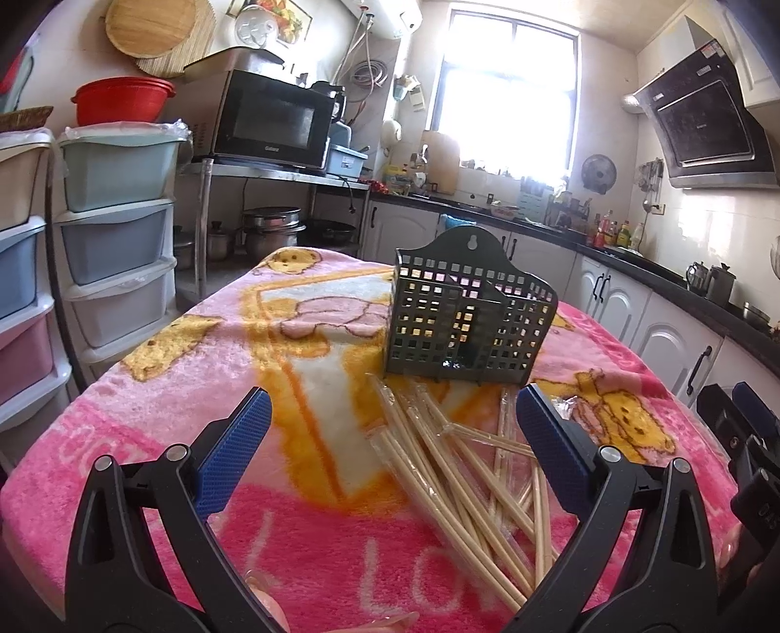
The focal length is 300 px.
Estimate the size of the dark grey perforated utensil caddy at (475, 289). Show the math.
True span ≈ 17.4 cm
Opposite edges: (464, 380), (483, 229)
Apparent span = √((483 − 464)² + (380 − 229)²) = 152 px
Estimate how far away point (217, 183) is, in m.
1.013
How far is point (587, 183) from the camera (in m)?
1.690
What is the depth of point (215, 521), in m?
0.123
